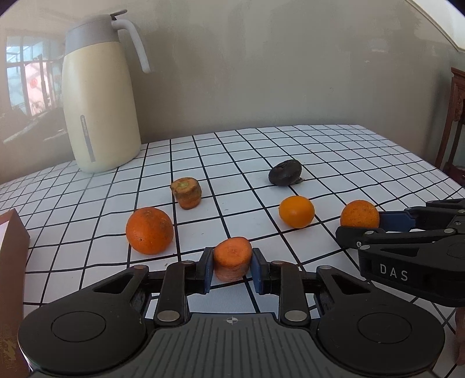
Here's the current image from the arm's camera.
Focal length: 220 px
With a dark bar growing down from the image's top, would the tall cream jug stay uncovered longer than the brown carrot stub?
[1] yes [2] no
[2]
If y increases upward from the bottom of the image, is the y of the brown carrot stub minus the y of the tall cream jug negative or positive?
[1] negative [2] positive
[1]
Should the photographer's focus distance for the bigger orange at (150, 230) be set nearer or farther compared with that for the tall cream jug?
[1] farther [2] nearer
[2]
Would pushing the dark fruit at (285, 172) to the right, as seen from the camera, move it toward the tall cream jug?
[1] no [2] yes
[1]
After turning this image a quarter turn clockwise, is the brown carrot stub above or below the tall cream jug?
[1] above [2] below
[2]
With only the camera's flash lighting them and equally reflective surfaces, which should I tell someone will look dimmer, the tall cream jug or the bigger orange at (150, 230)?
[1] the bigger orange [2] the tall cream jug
[2]
